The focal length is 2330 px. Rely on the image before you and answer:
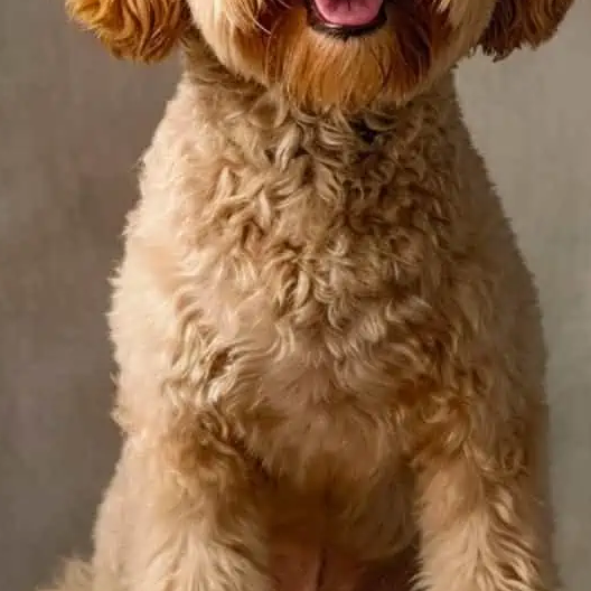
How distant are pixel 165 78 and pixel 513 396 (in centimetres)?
129

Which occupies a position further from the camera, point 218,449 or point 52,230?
point 52,230

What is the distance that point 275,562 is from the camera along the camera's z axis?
265cm

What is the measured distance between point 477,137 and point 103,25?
128 cm

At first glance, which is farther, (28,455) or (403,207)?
(28,455)

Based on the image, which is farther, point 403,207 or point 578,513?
point 578,513

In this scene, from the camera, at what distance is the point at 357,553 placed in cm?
261

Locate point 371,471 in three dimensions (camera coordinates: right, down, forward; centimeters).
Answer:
(8, 19, 246)

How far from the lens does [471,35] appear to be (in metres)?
2.29

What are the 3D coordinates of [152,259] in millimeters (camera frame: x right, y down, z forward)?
(-150, -38, 2443)

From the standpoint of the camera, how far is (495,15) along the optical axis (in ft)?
7.88

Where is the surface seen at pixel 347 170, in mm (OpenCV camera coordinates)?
(54, -129, 2396)

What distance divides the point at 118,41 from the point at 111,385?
1.29m

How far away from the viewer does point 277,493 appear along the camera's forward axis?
253cm

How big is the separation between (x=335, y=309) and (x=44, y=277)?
4.23 feet

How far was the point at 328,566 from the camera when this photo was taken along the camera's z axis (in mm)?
2646

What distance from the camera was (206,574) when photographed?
2.43 m

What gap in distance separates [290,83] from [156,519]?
1.64ft

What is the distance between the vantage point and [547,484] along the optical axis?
2.52 meters

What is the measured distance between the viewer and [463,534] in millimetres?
2441

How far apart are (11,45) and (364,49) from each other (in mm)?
1401
